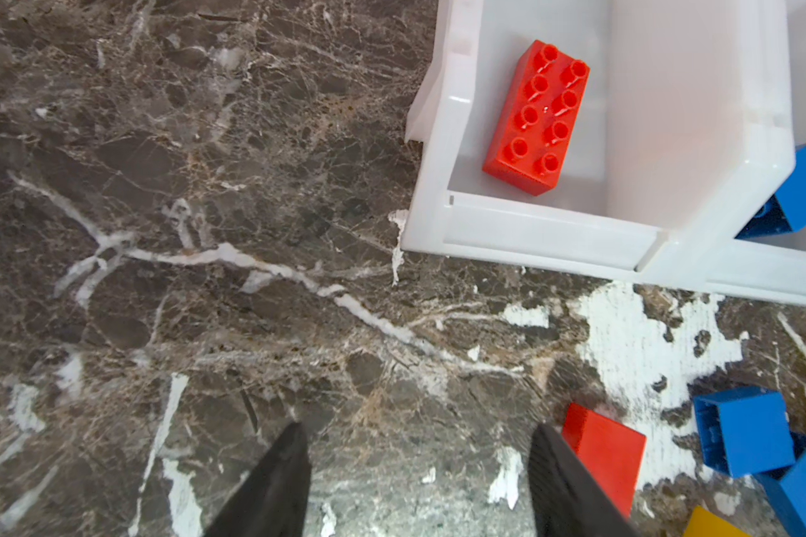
Sliding the red lego at (529, 144) over to the blue lego at (742, 415) would move it in the image in this vertical direction: down.
Carrying the red lego at (529, 144) to the blue lego at (742, 415) means a horizontal move to the right in the frame.
